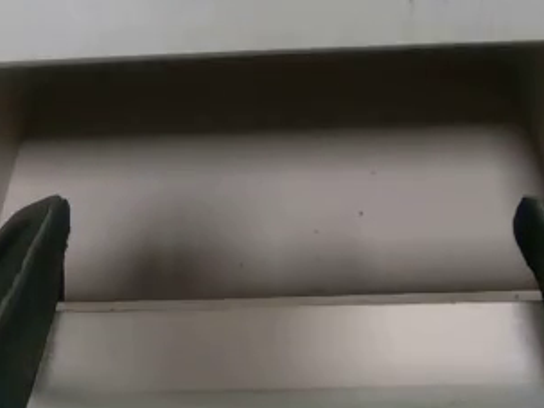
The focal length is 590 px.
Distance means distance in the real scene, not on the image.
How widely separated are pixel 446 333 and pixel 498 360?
12mm

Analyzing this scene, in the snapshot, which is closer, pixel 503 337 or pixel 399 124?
pixel 503 337

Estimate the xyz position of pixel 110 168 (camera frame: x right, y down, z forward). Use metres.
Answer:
(-0.092, -0.020, 0.334)

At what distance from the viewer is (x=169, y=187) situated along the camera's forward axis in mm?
330

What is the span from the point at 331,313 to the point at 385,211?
194 millimetres

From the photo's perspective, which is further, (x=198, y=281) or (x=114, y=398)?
(x=198, y=281)

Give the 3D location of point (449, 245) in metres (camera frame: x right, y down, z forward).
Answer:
(0.087, 0.021, 0.293)

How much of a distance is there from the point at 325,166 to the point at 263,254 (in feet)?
0.214

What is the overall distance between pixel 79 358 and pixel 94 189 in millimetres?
207

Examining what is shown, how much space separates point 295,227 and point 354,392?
19.3cm

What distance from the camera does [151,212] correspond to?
1.047 feet

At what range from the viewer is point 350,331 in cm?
12.8

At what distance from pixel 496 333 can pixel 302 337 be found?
0.137 feet

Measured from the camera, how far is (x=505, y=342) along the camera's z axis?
12.6 centimetres

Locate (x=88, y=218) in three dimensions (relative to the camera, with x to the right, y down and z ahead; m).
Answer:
(-0.097, 0.008, 0.308)

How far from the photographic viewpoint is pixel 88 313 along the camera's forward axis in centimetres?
13.1

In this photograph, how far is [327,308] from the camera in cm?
13.0

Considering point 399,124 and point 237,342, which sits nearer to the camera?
point 237,342

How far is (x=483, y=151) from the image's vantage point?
32.9cm

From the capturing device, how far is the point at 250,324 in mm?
129

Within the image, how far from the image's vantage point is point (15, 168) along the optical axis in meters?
0.321
